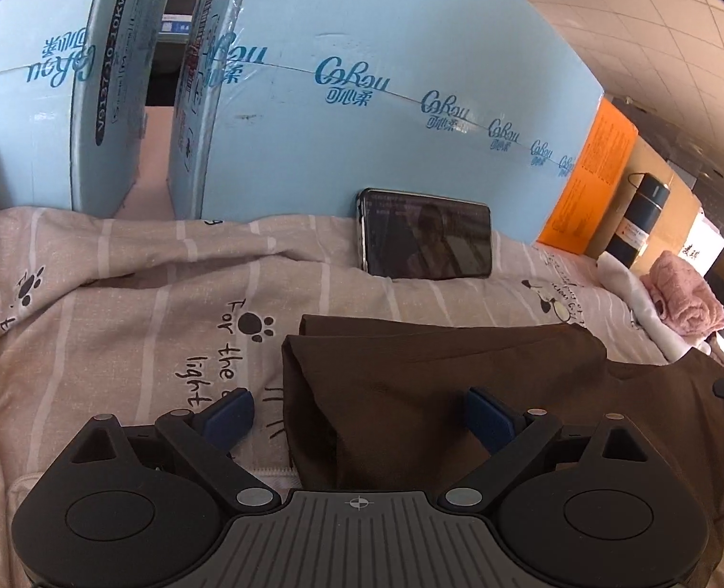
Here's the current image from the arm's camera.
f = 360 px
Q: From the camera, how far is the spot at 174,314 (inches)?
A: 5.9 inches.
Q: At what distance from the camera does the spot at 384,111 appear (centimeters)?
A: 21.8 centimeters.
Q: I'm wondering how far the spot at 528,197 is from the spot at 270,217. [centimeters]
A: 31.1 centimeters.
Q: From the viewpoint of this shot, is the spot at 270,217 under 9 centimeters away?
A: No.
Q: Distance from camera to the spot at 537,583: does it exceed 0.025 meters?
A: Yes.
